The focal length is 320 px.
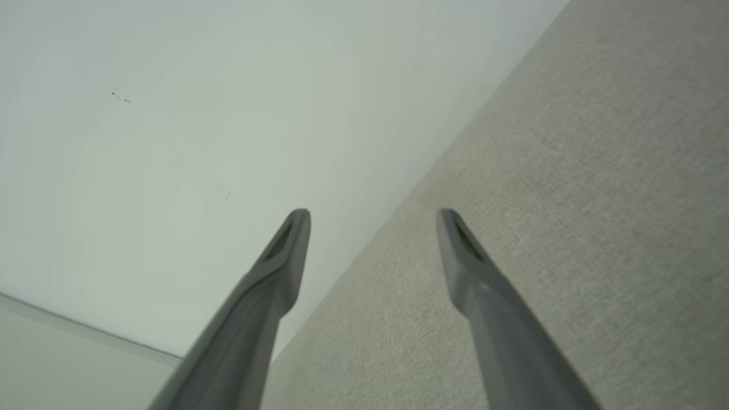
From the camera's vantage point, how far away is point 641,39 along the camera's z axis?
0.22 metres

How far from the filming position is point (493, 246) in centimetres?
25.0

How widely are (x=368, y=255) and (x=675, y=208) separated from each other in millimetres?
374

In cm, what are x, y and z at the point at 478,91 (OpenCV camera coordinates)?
(20.9, -20.8, 57.0)

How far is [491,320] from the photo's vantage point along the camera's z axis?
70 millimetres

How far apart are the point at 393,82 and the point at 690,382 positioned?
54.1cm

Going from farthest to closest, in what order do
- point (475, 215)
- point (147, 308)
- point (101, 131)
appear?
point (147, 308)
point (101, 131)
point (475, 215)

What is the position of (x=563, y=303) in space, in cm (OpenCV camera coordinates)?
(11.5, 5.7, 18.0)

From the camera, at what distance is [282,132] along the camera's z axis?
2.022ft

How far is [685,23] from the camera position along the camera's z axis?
0.647ft

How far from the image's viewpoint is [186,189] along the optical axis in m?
0.68

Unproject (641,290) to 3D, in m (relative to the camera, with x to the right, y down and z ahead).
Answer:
(0.137, 0.042, 0.150)

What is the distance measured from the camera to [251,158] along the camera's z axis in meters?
0.64

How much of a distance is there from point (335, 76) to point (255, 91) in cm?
15.0

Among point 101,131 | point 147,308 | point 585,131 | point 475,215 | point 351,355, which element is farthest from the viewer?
point 147,308

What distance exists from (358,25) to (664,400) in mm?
569

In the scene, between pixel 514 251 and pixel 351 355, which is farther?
pixel 351 355

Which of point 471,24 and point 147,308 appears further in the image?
point 147,308

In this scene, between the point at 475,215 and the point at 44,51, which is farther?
the point at 44,51

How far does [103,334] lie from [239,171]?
28.49 inches

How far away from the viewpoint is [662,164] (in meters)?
0.17

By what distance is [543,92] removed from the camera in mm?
298

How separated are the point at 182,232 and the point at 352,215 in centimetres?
40.0
